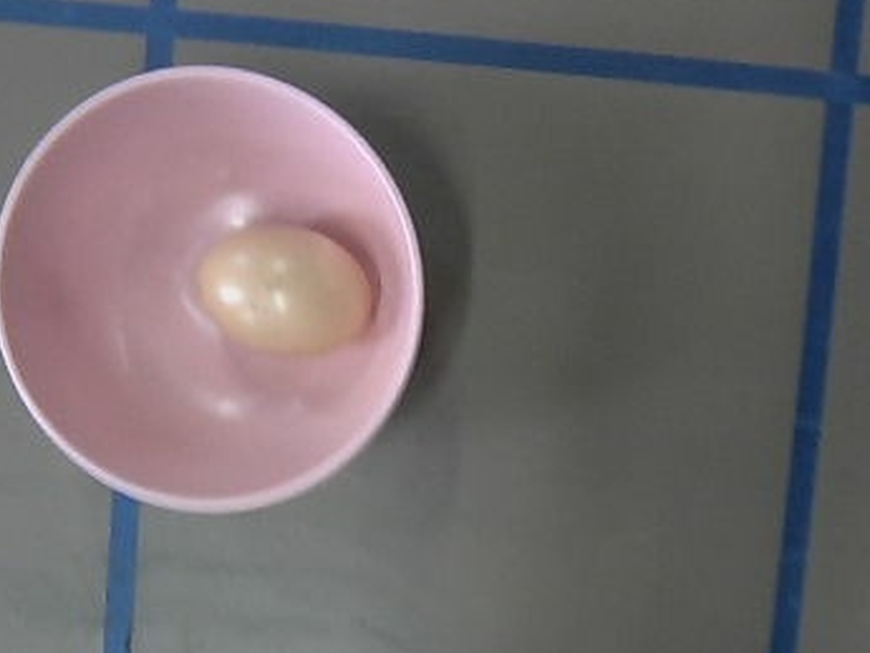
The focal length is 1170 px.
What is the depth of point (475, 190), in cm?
41.3
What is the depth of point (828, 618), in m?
0.421
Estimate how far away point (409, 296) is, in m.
0.370
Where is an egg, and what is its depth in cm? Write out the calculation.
Location: (283, 286)
Edge pixels: (197, 289), (374, 289)
Size in the image = 374 − 197 = 177 px
Real size ≈ 5.9 cm
Depth = focal length × real size / size in the image = 1170 × 5.9 / 177 = 39.0 cm
